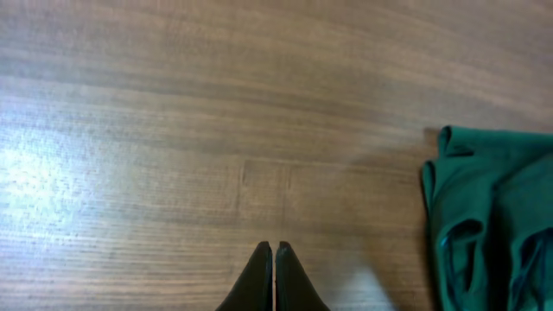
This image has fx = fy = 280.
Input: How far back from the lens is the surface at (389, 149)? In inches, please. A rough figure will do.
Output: 10
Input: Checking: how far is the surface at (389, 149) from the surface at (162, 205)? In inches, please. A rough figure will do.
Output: 8
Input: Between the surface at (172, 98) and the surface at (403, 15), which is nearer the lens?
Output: surface at (172, 98)
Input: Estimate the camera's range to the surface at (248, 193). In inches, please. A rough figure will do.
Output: 8
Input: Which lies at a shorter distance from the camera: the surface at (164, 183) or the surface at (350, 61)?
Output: surface at (164, 183)
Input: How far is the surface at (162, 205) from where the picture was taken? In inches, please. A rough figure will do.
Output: 8
